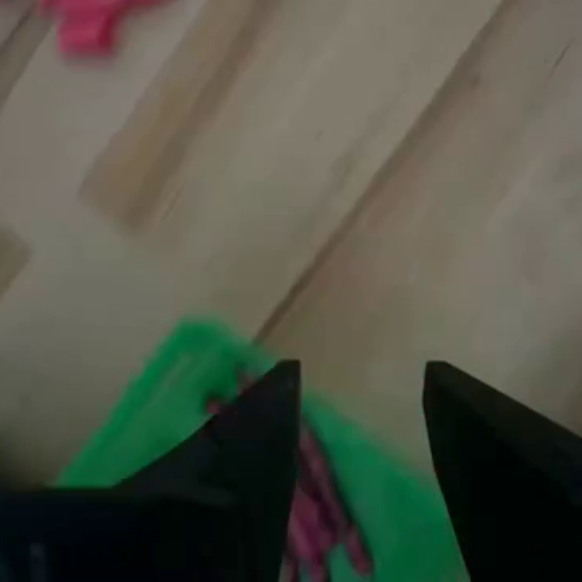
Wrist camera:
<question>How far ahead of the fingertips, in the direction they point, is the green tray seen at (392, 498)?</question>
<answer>The green tray seen at (392, 498): 7.9 centimeters.</answer>
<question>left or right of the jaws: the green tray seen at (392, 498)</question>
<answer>For the green tray seen at (392, 498), it's right.</answer>
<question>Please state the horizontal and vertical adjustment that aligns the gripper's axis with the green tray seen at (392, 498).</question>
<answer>Move 2.0 centimeters to the right and 9.8 centimeters down.</answer>
